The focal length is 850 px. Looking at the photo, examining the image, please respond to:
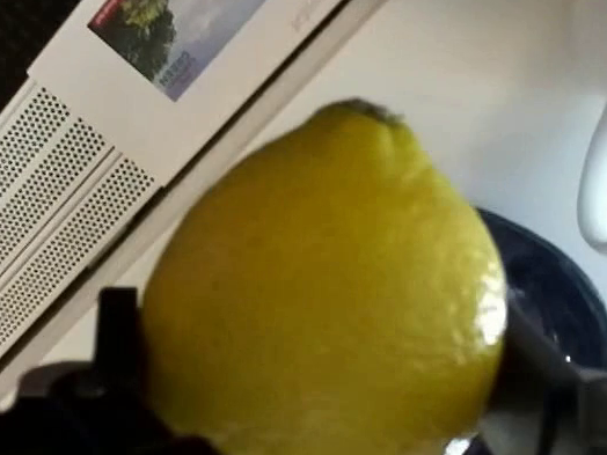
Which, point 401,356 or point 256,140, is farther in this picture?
point 256,140

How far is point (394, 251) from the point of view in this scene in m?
0.130

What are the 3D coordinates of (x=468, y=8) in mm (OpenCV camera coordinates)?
(67, -91, 372)

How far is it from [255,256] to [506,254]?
10.40 inches

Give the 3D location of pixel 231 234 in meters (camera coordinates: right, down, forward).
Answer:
(-0.011, 0.001, 0.131)

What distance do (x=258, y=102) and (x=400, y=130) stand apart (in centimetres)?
40.4

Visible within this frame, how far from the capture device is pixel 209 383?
0.129 meters

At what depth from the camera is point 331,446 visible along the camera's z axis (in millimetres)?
129

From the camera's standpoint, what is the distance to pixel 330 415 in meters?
0.128

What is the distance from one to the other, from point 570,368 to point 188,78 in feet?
1.444

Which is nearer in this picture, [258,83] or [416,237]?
[416,237]

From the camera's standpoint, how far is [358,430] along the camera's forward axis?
12.9 centimetres

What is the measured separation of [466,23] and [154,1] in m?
0.229

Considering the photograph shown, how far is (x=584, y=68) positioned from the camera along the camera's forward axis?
374mm

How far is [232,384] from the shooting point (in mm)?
128

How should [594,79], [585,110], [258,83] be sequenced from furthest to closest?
1. [258,83]
2. [585,110]
3. [594,79]

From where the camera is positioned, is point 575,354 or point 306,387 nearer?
point 306,387

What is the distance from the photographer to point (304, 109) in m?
0.389

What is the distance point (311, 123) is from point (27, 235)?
1.630ft

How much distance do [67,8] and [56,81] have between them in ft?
2.159

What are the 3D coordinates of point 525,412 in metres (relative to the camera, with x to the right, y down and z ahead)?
(0.036, 0.031, 0.149)

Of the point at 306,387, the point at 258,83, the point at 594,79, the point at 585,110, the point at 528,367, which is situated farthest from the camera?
the point at 258,83

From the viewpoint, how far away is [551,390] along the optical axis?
14.1 cm
